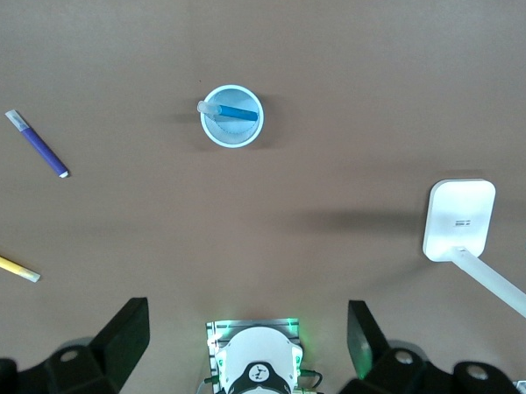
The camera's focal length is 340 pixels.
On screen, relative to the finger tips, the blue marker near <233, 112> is higher.
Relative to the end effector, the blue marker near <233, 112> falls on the left.
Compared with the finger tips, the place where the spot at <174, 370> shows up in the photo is lower.
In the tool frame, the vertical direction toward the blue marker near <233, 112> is up.
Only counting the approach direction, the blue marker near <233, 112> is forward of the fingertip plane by 15 in.
